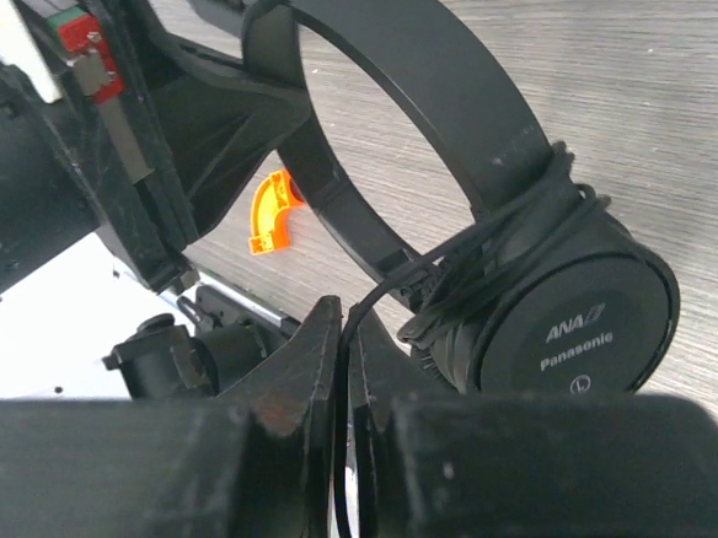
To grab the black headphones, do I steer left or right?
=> Easy: right.
